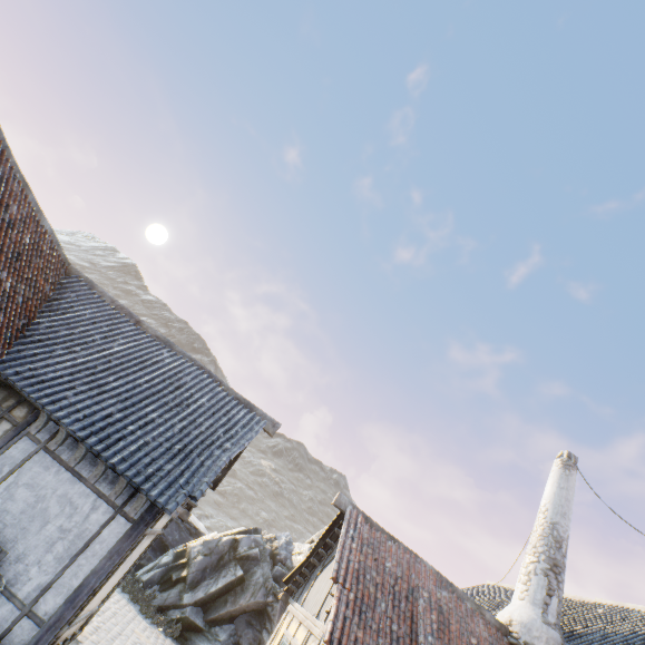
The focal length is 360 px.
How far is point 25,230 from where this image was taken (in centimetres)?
808

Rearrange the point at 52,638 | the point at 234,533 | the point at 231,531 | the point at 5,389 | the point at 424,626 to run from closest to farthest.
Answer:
the point at 52,638 → the point at 5,389 → the point at 424,626 → the point at 234,533 → the point at 231,531

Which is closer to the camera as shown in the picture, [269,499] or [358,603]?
[358,603]

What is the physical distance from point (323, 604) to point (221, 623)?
7905mm

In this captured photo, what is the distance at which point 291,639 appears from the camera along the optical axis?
26.9 ft

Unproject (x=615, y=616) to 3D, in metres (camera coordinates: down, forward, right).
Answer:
(9.07, 10.51, 8.99)

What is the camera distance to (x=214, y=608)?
1328 cm

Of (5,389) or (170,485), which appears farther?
(5,389)

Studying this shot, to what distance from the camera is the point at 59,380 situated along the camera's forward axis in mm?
7191

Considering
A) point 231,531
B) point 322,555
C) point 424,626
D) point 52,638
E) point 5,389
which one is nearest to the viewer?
point 52,638

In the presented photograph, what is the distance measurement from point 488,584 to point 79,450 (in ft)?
62.8

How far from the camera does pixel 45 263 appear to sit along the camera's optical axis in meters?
8.99

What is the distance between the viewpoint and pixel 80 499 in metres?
6.65

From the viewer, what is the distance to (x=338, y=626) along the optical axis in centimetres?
677

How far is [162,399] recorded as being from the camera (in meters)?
8.35

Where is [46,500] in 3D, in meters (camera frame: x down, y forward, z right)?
(3.33, 6.51, -5.12)

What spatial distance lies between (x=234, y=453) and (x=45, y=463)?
141 inches

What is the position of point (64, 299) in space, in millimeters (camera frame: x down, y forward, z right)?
(-565, 9413, -6761)

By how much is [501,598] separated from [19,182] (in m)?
21.0

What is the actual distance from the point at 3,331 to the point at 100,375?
186 cm

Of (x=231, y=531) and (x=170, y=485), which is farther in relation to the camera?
(x=231, y=531)

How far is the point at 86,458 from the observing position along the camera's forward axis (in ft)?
23.0

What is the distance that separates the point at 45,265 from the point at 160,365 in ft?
12.2
